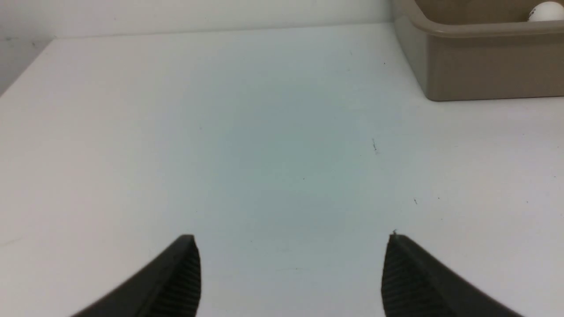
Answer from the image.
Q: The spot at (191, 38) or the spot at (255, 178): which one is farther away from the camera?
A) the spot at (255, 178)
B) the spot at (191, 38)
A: B) the spot at (191, 38)
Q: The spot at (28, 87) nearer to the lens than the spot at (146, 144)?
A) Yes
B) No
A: B) No
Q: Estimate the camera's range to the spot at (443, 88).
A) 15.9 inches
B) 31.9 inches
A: A) 15.9 inches
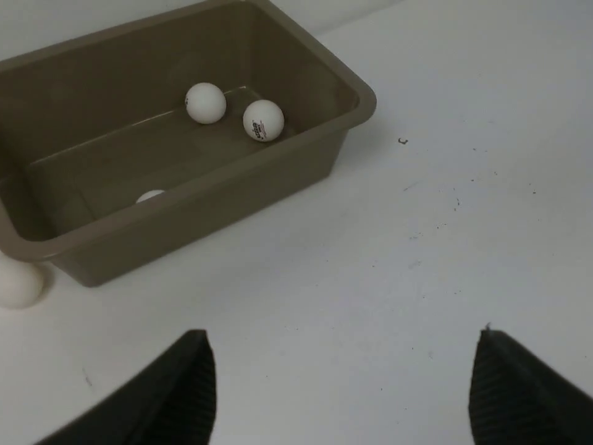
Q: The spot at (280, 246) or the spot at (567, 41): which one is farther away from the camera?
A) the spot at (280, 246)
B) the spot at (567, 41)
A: B) the spot at (567, 41)
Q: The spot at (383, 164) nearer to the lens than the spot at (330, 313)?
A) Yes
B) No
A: B) No
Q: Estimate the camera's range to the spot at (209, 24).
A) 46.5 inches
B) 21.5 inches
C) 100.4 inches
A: B) 21.5 inches
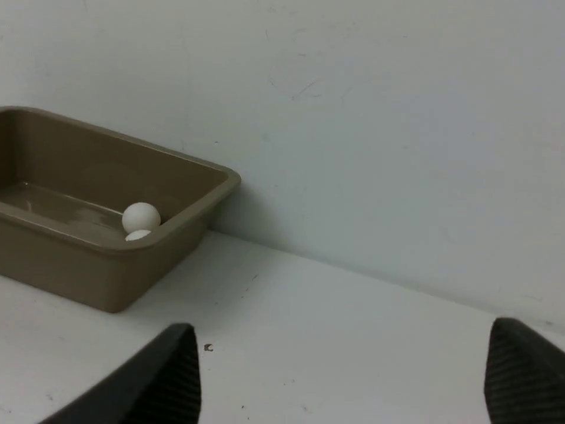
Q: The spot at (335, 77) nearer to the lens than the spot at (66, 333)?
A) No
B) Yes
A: A) No
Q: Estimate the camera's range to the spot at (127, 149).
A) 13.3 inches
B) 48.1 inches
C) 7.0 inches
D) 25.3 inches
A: D) 25.3 inches
